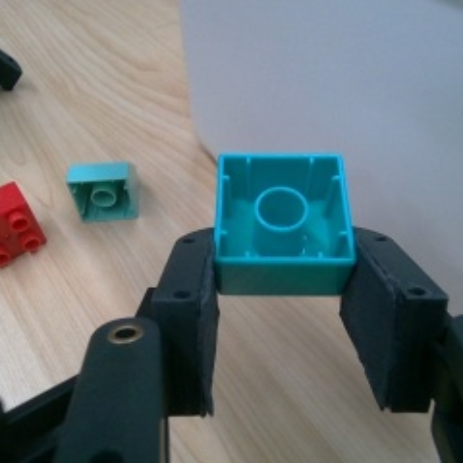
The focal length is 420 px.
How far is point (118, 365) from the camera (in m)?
0.061
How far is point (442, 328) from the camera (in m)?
0.072
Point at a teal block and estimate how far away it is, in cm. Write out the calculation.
Pixel: (282, 234)
Edge pixels: (284, 155), (284, 294)
Size in pixels = 294 − 155 = 139 px
Actual size ≈ 3.4 cm
Distance = focal length × actual size / size in pixels = 420 × 3.4 / 139 = 10.3 cm
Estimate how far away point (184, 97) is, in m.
0.320
